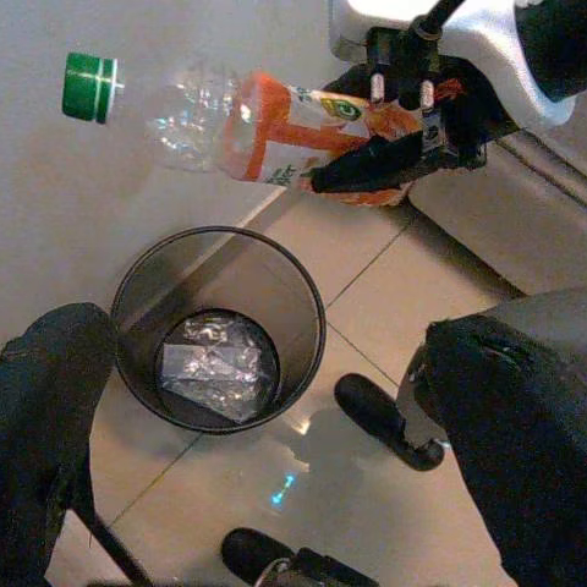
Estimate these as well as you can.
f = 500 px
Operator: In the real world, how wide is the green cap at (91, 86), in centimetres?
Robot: I'd put it at 2.1 centimetres.
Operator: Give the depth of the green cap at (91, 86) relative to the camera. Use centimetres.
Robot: Around 21.6 centimetres.
